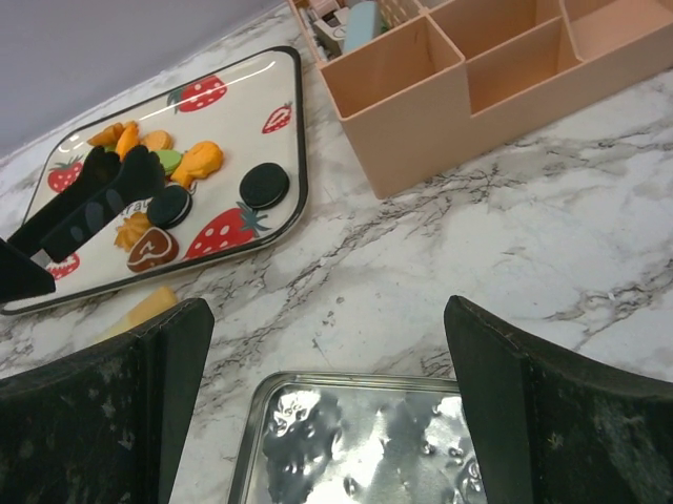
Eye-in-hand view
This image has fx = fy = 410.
Seen from in front of a backlit sign showing this photo, does the brown heart cookie at <155, 249> appear to the left or right of the black round cookie at <265, 184>?
=> left
Would a small leftward shift of the gripper, as seen by the wrist camera, take it toward or away from the black round cookie at <265, 184>?
=> toward
